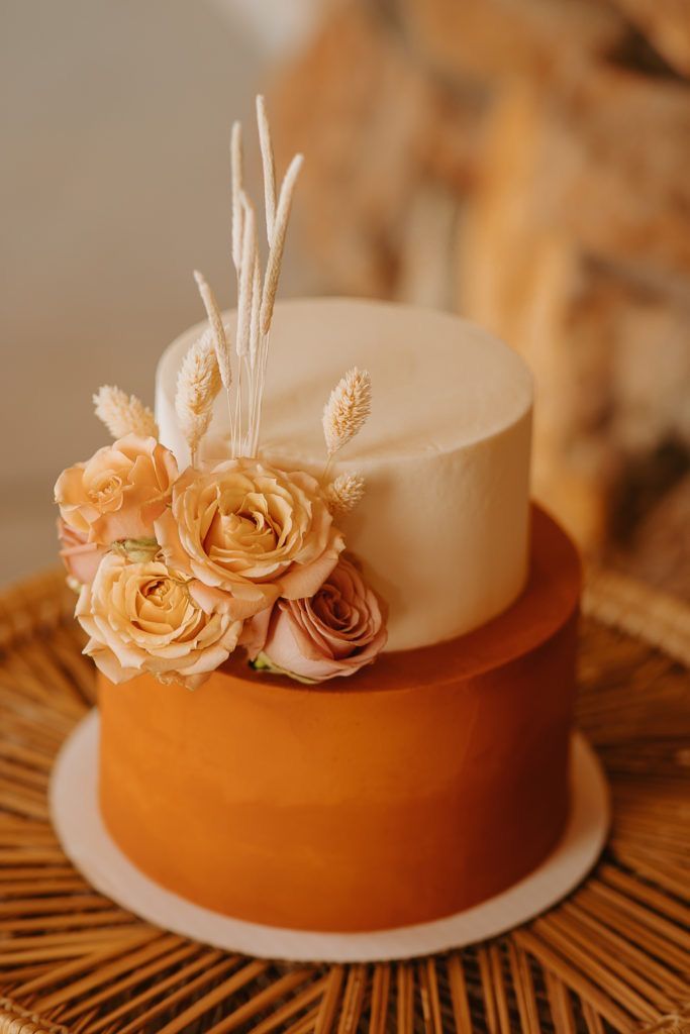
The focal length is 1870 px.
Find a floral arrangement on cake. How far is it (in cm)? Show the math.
Location: (228, 511)
Opposite edges: (196, 685), (258, 97)
Apparent size = sqrt((258 - 196)^2 + (685 - 97)^2) = 591 px
Actual size ≈ 22.6 cm
Distance from the camera = focal length * actual size / apparent size = 1870 * 22.6 / 591 = 71.5 cm
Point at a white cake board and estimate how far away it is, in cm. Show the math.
Location: (294, 942)
Opposite edges: (67, 851), (571, 889)
Apparent size = sqrt((571 - 67)^2 + (889 - 851)^2) = 505 px
Actual size ≈ 22.2 cm
Distance from the camera = focal length * actual size / apparent size = 1870 * 22.2 / 505 = 82.2 cm
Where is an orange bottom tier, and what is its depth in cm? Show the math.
Location: (357, 773)
Opposite edges: (113, 835), (568, 712)
Apparent size = sqrt((568 - 113)^2 + (835 - 712)^2) = 471 px
Actual size ≈ 19.7 cm
Distance from the camera = focal length * actual size / apparent size = 1870 * 19.7 / 471 = 78.2 cm
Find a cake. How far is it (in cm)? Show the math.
Location: (322, 641)
Opposite edges: (261, 114), (354, 927)
Apparent size = sqrt((354 - 261)^2 + (927 - 114)^2) = 818 px
Actual size ≈ 33.5 cm
Distance from the camera = focal length * actual size / apparent size = 1870 * 33.5 / 818 = 76.6 cm
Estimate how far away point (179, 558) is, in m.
0.699
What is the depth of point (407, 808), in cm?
77.2
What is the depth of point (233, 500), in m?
0.704
